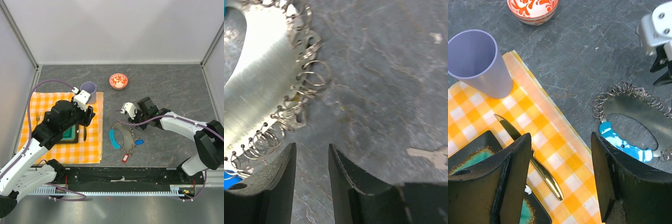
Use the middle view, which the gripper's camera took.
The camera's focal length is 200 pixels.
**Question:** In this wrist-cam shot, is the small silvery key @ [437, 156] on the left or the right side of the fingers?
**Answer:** My answer: right.

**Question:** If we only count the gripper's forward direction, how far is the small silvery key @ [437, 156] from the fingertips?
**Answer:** Close to 0.8in.

